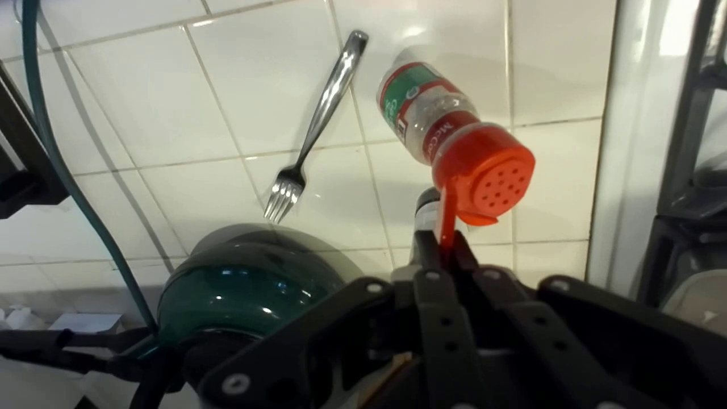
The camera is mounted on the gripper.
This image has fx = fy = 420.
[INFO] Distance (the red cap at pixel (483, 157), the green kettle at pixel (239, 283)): 27.5 cm
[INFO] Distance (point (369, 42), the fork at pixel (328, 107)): 5.7 cm
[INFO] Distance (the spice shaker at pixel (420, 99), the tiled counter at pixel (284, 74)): 13.2 cm
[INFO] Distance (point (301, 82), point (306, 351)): 25.3 cm
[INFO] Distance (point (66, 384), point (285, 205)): 61.4 cm
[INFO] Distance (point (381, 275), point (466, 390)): 34.4 cm
